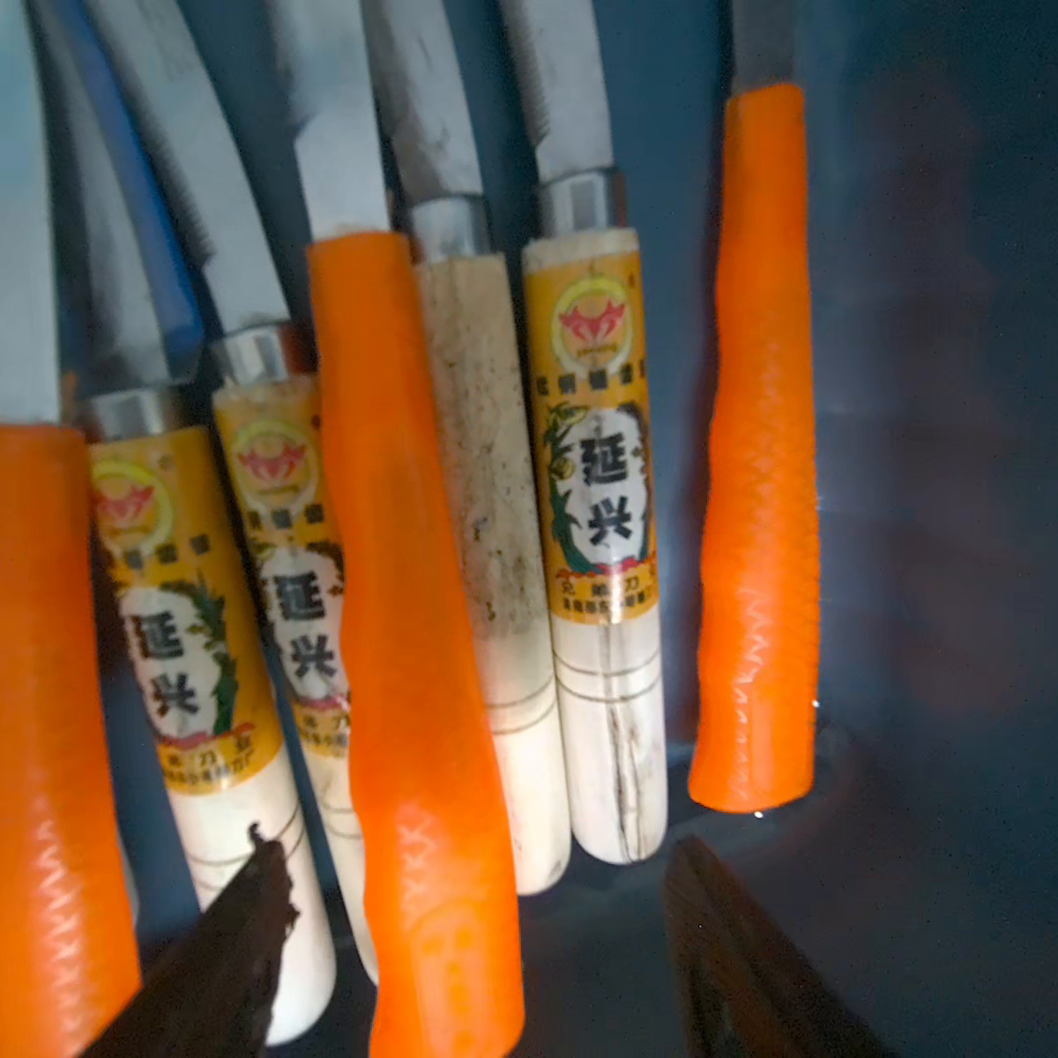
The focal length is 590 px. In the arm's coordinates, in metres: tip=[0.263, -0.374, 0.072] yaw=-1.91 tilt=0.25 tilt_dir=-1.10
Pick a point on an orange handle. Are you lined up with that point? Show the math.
Orange handle: at (420, 639)
Going straight down, the gripper lands at: (475, 844)
Error right in the picture ≈ -0.008 m
Error up in the picture ≈ 0.033 m
Picture right, in the arm's axes = (cos(yaw), sin(yaw)) = (cos(-1.91), sin(-1.91)) = (-0.333, -0.943)
Picture up, in the arm's axes = (-sin(yaw), cos(yaw)) = (0.943, -0.333)
Move = error right · picture right + error up · picture up = -0.008 · (-0.333, -0.943) + 0.033 · (0.943, -0.333) = (0.034, -0.003) m
New position = tip + move = (0.263, -0.374) + (0.034, -0.003) = (0.297, -0.377) m
Distance to move = √(0.034² + (-0.003)²) = 0.034 m
Lined up (within 0.02 m)? 0.034 ≥ 0.02, so no
